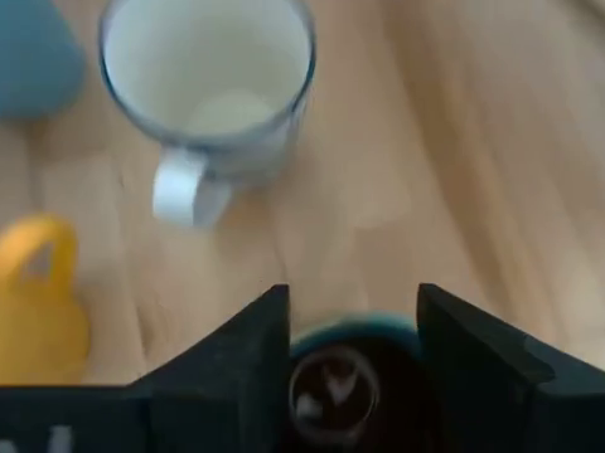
Which sideways error, left or right from the camera's view, does the blue mug seen at (1, 55) have when the gripper is the reference?
left

Would a small leftward step of the gripper, as seen by the wrist camera, shrink its side-to-side gap to the orange mug seen at (1, 316)?
yes

